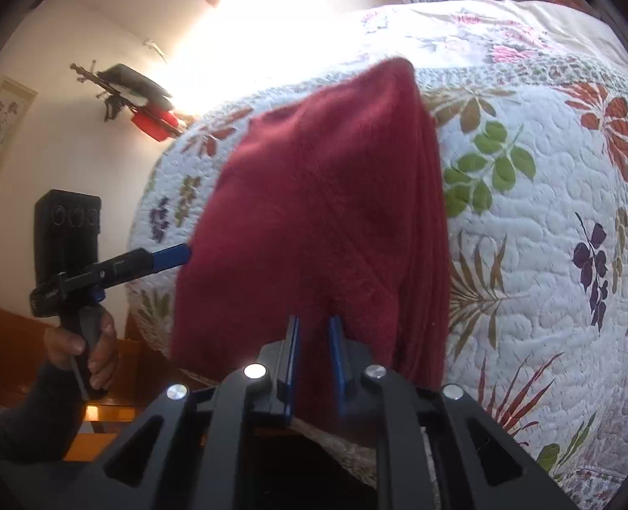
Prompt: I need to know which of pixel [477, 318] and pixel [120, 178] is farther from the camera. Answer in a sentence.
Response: In this photo, of pixel [477, 318] and pixel [120, 178], the more distant one is pixel [120, 178].

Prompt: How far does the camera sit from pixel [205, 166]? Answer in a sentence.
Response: In this image, the depth of pixel [205, 166] is roughly 0.392 m.

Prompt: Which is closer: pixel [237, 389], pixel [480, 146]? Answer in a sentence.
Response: In the depth comparison of pixel [237, 389] and pixel [480, 146], the closer one is pixel [237, 389].

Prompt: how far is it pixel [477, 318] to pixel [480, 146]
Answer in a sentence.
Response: The actual distance between pixel [477, 318] and pixel [480, 146] is close to 0.124 m.

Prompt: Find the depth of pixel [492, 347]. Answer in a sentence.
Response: The camera is separated from pixel [492, 347] by 0.121 m.

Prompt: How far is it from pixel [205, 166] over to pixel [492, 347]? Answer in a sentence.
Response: The real-world distance between pixel [205, 166] and pixel [492, 347] is approximately 0.456 m.

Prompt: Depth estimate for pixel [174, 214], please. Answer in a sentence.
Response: In camera coordinates, pixel [174, 214] has a depth of 0.413 m.

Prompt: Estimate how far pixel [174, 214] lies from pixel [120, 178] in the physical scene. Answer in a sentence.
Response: Between pixel [120, 178] and pixel [174, 214], the distance is 2.200 m.

